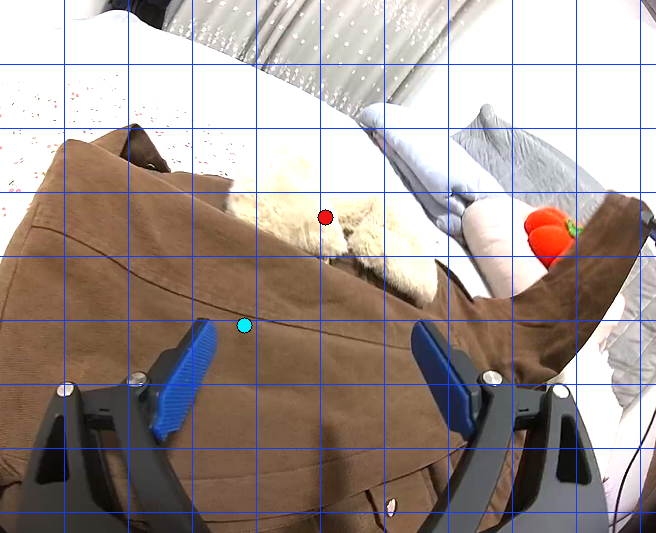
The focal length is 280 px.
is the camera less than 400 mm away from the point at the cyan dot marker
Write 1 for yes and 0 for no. 1
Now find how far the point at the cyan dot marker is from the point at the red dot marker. Roughly 127 mm.
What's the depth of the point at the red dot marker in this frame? Depth: 248 mm.
